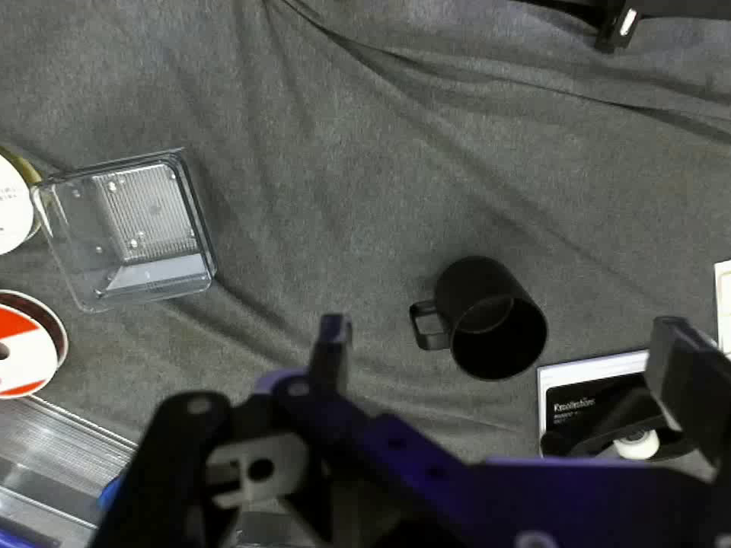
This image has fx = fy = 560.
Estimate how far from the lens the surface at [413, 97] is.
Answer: 0.471 metres.
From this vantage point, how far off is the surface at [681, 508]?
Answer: 0.083 metres.
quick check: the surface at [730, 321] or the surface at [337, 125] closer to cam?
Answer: The surface at [337, 125].
